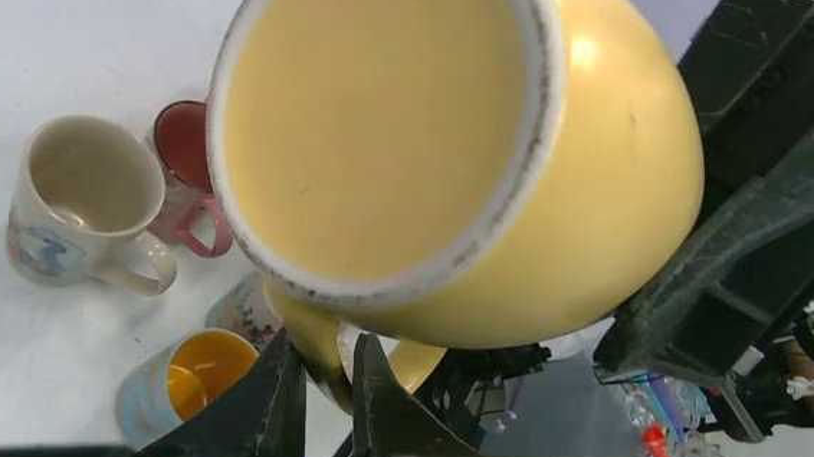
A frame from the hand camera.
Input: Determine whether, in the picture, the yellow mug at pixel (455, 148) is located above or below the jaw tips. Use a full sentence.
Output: In the picture, the yellow mug at pixel (455, 148) is above the jaw tips.
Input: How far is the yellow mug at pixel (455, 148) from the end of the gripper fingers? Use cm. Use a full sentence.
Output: Measured from the fingertips, the yellow mug at pixel (455, 148) is 7.4 cm away.
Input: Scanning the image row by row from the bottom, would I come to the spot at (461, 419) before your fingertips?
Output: Yes.
